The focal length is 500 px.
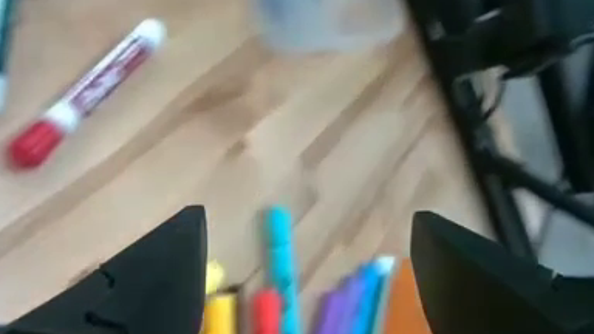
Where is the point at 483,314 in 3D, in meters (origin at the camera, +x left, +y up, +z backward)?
(-0.029, -0.023, -0.080)

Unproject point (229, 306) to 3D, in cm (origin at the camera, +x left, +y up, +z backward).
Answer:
(4.5, -9.1, -33.1)

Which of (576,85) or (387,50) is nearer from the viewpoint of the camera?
(387,50)

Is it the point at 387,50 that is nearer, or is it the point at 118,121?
the point at 118,121

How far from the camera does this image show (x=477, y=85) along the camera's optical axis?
0.67 metres

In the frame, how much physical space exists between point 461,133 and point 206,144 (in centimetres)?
41.0

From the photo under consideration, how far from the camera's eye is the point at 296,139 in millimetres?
420

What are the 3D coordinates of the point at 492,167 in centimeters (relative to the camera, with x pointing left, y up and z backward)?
(-25.0, 0.0, -65.6)

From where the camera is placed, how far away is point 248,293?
362 mm

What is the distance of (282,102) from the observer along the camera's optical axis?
411 millimetres

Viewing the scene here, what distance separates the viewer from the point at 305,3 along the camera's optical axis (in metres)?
0.45

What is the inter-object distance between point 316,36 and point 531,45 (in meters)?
0.25

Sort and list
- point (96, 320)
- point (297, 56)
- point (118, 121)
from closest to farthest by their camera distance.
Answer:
point (96, 320), point (118, 121), point (297, 56)

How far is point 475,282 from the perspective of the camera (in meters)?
0.08

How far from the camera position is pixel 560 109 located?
2.932ft

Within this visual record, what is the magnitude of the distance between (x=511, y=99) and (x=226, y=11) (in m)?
0.58

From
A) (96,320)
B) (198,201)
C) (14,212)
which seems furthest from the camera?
(198,201)

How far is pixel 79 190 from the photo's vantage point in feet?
0.90

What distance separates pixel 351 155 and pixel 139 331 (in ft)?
1.38

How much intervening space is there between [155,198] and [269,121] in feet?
0.40

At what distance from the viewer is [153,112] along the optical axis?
31.8 centimetres

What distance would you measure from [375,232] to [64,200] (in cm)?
30.5

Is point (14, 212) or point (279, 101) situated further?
point (279, 101)
